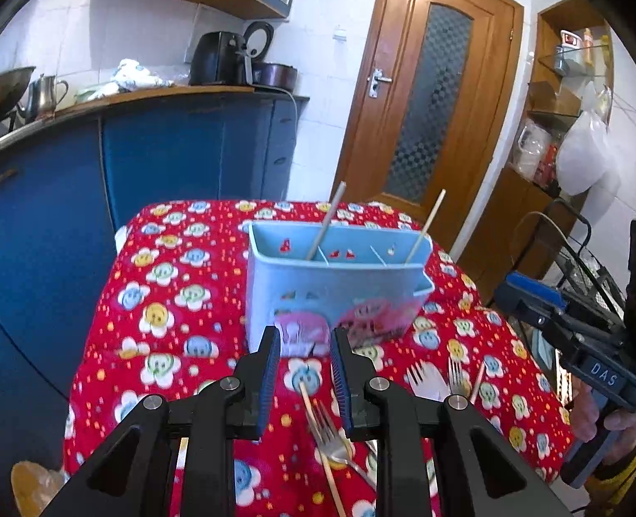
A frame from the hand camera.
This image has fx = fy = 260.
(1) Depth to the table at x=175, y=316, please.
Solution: 24.0 centimetres
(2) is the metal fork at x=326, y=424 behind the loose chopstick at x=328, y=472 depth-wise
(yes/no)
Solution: Yes
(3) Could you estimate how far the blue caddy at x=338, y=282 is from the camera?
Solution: 19.4 centimetres
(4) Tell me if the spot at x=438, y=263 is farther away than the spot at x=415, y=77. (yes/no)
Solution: No
